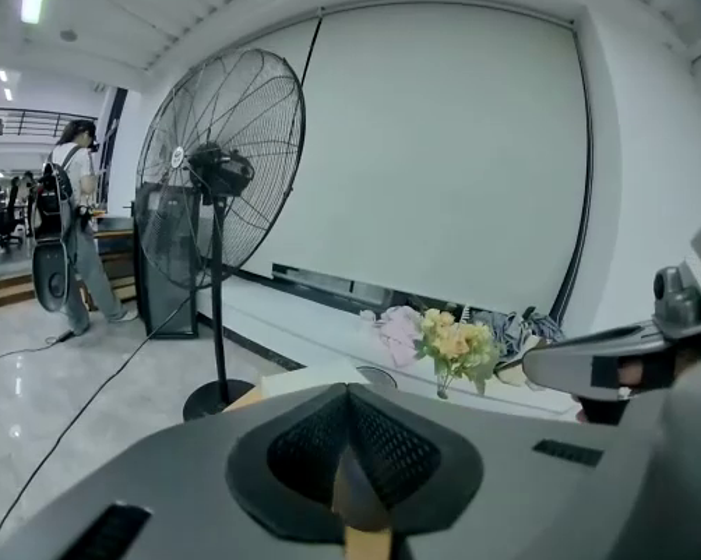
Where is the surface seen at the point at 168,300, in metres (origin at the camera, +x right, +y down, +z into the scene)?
(-1.293, 0.145, 1.211)

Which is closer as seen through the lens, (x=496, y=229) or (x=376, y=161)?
(x=496, y=229)

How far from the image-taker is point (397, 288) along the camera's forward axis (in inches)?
45.95

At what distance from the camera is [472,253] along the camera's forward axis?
1.000 meters

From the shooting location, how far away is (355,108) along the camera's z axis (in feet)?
3.418

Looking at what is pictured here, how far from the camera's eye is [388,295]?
1.503 metres

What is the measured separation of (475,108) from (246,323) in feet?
6.237

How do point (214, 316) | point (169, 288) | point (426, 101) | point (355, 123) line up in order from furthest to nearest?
1. point (169, 288)
2. point (355, 123)
3. point (426, 101)
4. point (214, 316)

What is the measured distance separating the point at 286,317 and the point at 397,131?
1.253m

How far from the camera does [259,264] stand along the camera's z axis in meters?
1.466

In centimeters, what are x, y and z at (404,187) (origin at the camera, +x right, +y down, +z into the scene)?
(28.6, -49.1, 105.1)

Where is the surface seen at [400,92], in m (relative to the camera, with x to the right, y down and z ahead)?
(0.282, -1.055, 0.944)

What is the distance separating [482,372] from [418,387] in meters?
0.726

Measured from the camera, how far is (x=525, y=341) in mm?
765

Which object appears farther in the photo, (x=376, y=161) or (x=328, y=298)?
(x=328, y=298)

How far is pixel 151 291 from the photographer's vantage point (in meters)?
1.128

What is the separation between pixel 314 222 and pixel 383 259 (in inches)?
18.70

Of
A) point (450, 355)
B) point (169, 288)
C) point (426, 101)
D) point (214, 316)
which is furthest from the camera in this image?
point (169, 288)

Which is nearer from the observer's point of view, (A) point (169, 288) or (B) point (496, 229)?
(B) point (496, 229)

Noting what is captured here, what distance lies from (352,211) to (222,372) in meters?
1.050

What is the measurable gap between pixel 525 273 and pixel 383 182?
0.901 meters

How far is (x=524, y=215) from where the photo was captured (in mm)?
873

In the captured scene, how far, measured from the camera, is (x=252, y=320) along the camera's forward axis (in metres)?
1.321
